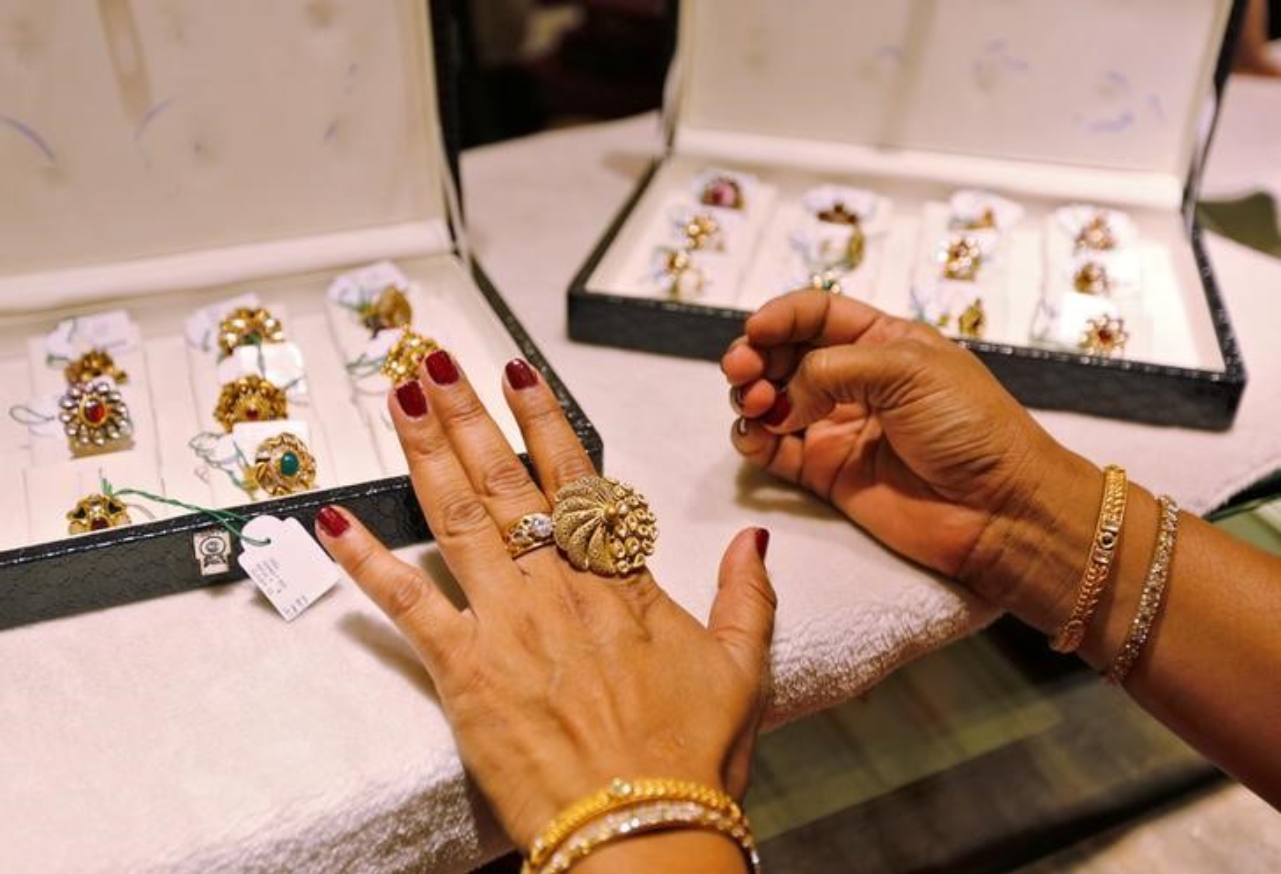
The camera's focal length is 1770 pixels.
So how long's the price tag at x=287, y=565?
Around 3.3 centimeters.

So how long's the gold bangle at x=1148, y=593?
Around 6.1 centimeters.

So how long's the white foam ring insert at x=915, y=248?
Around 24.6 centimeters.

